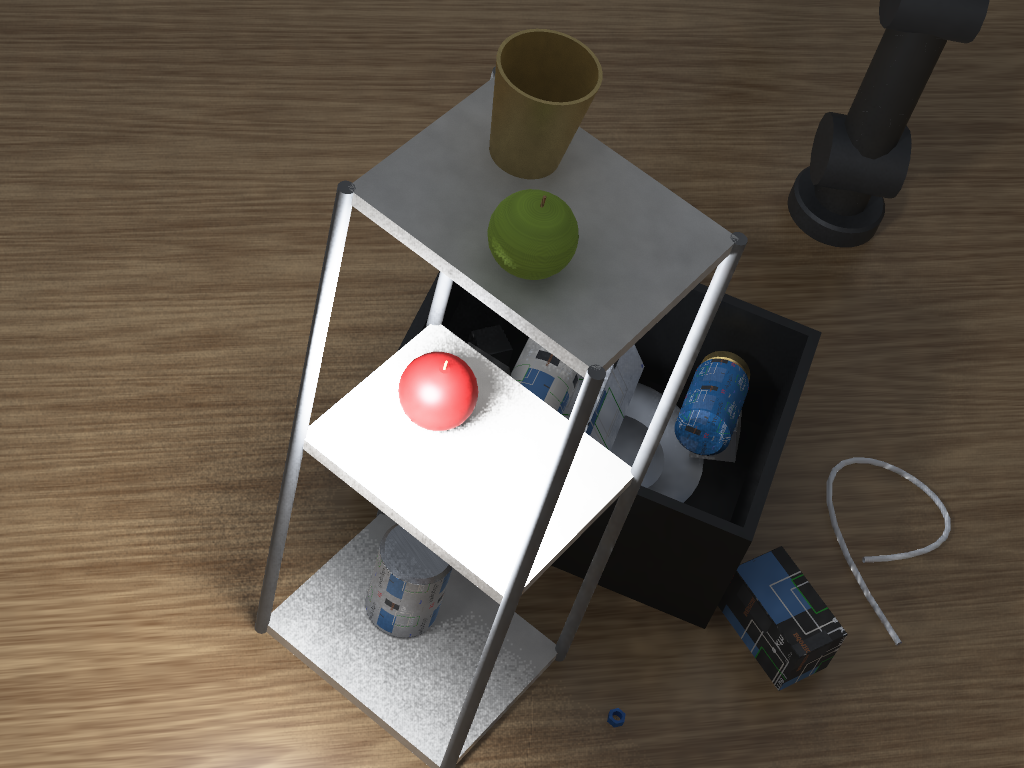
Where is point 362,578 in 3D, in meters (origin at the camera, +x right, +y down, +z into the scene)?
(-0.152, 0.198, 2.012)

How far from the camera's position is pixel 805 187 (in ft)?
8.08

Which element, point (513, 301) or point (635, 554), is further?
point (635, 554)

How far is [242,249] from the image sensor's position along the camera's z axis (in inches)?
89.17

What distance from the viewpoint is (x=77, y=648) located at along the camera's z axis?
1.92m

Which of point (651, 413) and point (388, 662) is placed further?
point (651, 413)

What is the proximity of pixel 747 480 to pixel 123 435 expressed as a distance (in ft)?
2.20

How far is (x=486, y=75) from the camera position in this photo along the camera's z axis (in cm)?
252.2

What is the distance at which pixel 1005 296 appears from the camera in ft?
8.09

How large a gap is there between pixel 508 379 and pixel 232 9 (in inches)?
36.11

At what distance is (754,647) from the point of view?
81.02 inches

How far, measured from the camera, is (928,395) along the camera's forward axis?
2.34 meters

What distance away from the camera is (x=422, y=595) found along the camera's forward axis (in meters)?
1.91

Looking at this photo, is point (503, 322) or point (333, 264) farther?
point (503, 322)

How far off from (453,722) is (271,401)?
0.43m

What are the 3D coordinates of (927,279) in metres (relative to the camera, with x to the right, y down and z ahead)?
(0.517, -0.130, 2.456)

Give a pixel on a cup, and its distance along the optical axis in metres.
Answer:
(533, 122), 1.454 metres

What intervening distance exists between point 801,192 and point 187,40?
0.79 metres
